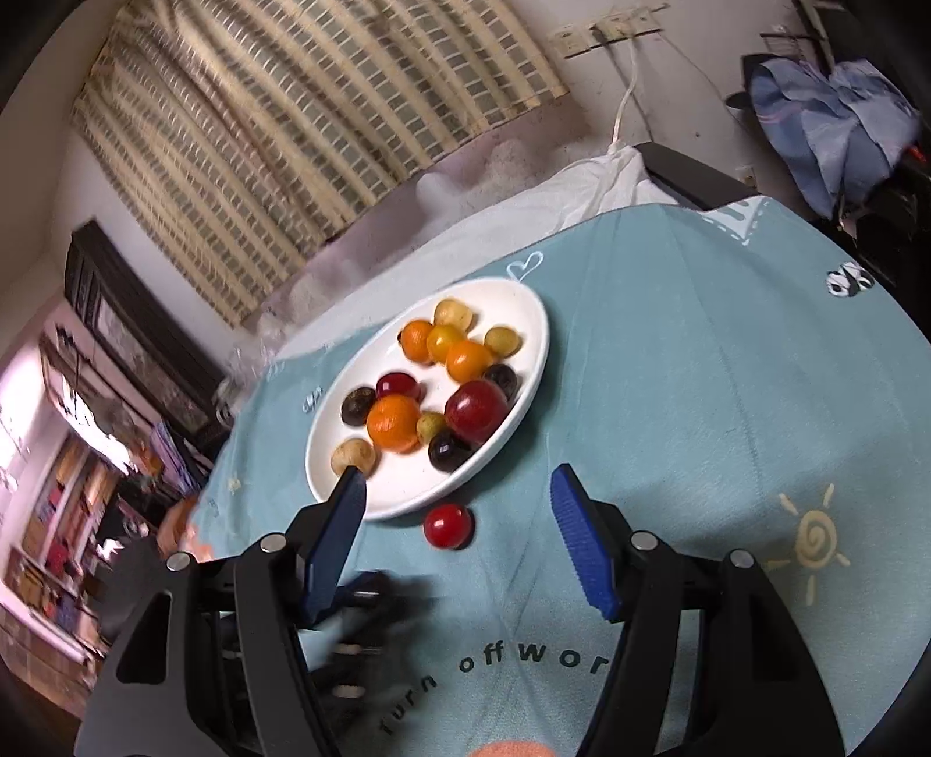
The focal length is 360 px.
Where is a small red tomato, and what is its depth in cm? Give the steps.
Position in the image: (446, 526)
Edge pixels: (422, 526), (475, 526)
Size in the image = 475 - 422 = 53 px
Actual size ≈ 3.2 cm
Distance = focal length * actual size / size in the image = 360 * 3.2 / 53 = 21.7 cm
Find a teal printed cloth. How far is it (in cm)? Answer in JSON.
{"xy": [698, 379], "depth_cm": 15.9}
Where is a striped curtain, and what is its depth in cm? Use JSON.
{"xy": [290, 117], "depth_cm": 68.6}
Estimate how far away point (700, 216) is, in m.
0.24
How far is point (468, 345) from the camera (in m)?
0.28
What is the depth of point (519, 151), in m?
0.87
